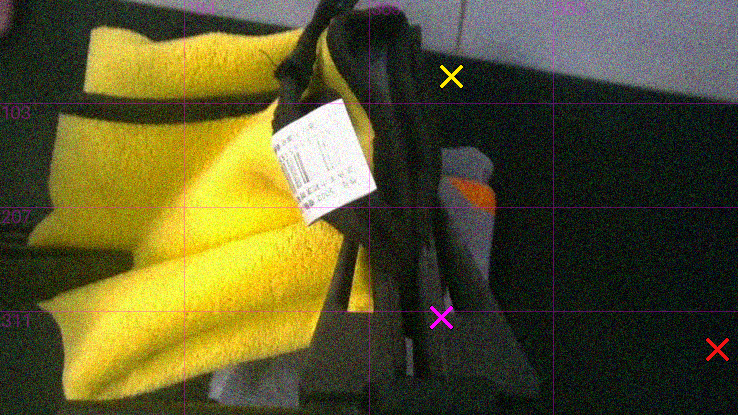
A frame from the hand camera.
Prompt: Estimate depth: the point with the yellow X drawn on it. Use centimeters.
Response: 32.6 cm

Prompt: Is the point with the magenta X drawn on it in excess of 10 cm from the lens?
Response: No

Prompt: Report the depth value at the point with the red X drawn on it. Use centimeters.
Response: 23.6 cm

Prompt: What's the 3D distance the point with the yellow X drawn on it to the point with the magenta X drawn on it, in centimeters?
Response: 28.9 cm

